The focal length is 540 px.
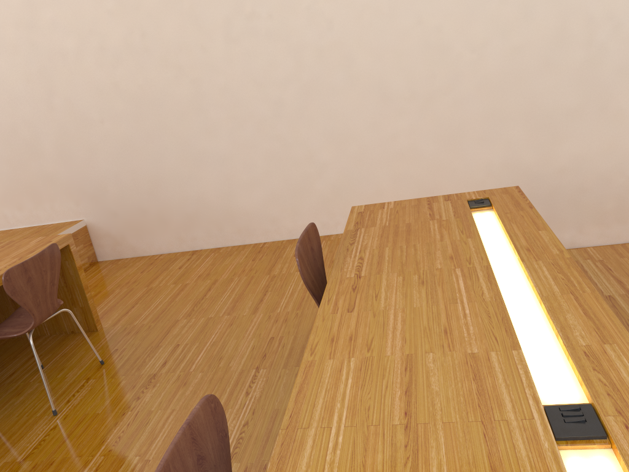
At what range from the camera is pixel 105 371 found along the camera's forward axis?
275 centimetres

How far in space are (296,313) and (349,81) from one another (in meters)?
1.72

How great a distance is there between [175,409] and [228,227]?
213 centimetres

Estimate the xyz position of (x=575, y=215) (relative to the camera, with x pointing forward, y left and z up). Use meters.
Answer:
(3.84, -1.84, 0.14)

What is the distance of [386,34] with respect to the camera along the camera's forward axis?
3.63 meters

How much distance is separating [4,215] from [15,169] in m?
0.44

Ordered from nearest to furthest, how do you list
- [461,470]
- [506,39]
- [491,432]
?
[461,470] < [491,432] < [506,39]

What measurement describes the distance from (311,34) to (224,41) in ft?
2.02

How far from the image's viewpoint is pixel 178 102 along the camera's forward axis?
158 inches

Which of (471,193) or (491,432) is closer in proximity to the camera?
(491,432)

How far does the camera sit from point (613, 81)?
3513mm

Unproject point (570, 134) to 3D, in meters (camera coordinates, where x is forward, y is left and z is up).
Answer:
(3.66, -1.72, 0.68)

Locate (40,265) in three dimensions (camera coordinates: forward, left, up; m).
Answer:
(2.45, 1.23, -0.13)

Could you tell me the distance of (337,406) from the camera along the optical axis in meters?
1.16

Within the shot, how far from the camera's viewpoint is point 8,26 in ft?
13.2

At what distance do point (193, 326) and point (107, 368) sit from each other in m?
0.50

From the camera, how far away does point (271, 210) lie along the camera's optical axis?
4.19m

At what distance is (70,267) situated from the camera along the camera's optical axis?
122 inches

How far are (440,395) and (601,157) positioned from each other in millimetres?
3164

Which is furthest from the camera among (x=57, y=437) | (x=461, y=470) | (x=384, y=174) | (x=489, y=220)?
(x=384, y=174)

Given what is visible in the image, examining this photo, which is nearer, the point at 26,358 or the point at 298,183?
the point at 26,358

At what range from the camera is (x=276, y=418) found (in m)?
2.15
